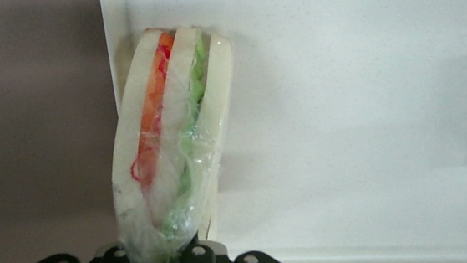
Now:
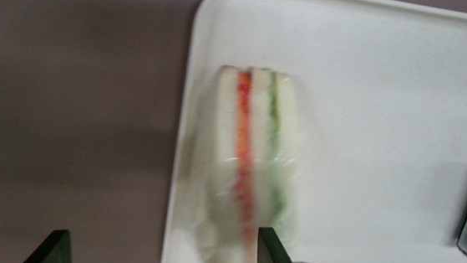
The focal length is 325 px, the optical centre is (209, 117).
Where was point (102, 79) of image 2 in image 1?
[12, 38]
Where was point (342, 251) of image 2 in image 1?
[345, 193]
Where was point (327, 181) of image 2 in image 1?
[309, 110]
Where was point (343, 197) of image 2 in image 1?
[332, 126]
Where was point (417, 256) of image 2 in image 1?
[437, 182]
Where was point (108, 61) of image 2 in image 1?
[11, 13]
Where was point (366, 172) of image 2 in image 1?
[353, 90]
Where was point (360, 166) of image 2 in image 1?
[344, 83]
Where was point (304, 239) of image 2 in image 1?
[298, 187]
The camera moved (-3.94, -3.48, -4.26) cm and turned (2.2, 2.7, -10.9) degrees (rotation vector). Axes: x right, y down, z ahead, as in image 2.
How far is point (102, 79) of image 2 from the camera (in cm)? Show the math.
Same point in image 1: (12, 38)
Lens distortion: small
Without the rotation = (12, 38) rotated by (-2.2, -2.7, 10.9) degrees = (11, 11)
Parallax in x = 11 - 102 = -91 px
Pixels from centre = 11 - 209 = -198 px
Depth = (focal length · move right - pixels from centre · move ahead) / parallax = (325 · (-3.94) - (-198) · (-4.26)) / (-91) = (-1280.5 - 843.48) / (-91) = -2123.98 / (-91) = 23.3 cm
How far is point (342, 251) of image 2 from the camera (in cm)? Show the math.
Same point in image 1: (345, 193)
Lens distortion: small
Without the rotation = (345, 193) rotated by (-2.2, -2.7, 10.9) degrees = (311, 228)
Parallax in x = 311 - 342 = -31 px
Pixels from centre = 311 - 209 = 102 px
Depth = (focal length · move right - pixels from centre · move ahead) / parallax = (325 · (-3.94) - 102 · (-4.26)) / (-31) = (-1280.5 - (-434.52)) / (-31) = -845.98 / (-31) = 27.3 cm
